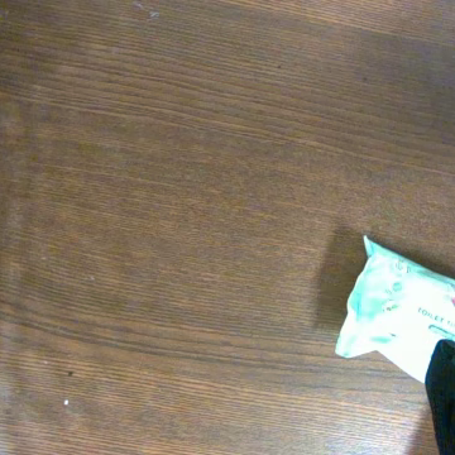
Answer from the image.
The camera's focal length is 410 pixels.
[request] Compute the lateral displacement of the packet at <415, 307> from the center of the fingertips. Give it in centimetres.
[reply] 13.9 cm to the right, approximately.
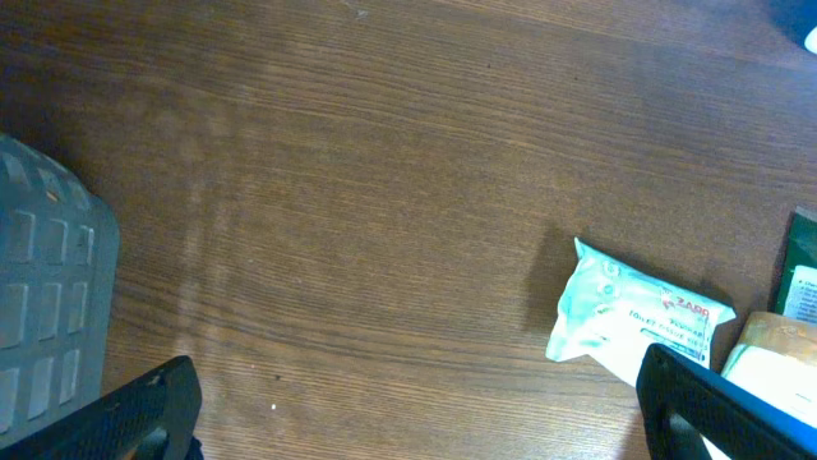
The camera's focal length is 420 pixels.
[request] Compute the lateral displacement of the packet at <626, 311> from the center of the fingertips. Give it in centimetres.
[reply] 13.9 cm to the right, approximately.
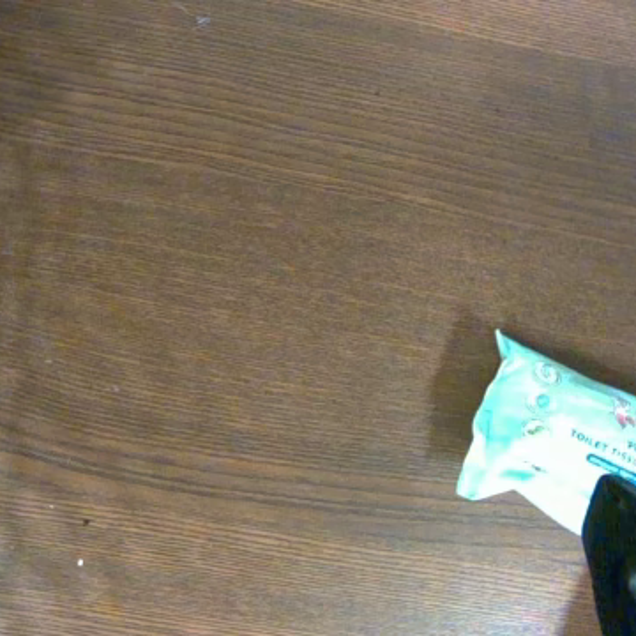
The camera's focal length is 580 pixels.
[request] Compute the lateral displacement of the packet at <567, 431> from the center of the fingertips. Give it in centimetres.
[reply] 14.0 cm to the right, approximately.
